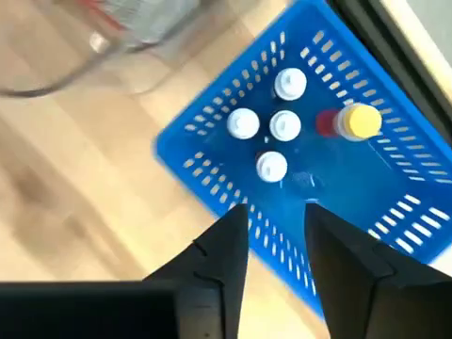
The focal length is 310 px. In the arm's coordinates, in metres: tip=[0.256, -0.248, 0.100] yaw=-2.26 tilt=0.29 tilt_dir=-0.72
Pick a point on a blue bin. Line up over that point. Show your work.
Blue bin: at (425, 203)
Where the gripper would land: (267, 184)
Offset right in the picture: about 0.105 m
Offset up in the picture: about -0.012 m
Picture right, in the arm's axes = (cos(yaw), sin(yaw)) = (cos(-2.26), sin(-2.26)) = (-0.636, -0.772)
Picture up, in the arm's axes = (-sin(yaw), cos(yaw)) = (0.772, -0.636)
Move = offset right * picture right + offset up * picture up = 0.105 * (-0.636, -0.772) + (-0.012) * (0.772, -0.636) = (-0.076, -0.073) m
Goal = tip + move = (0.256, -0.248) + (-0.076, -0.073) = (0.180, -0.321) m
Length of the move = sqrt((-0.076)^2 + (-0.073)^2) = 0.105 m
Lined up before moving (within 0.02 m)? 0.105 >= 0.02, so no
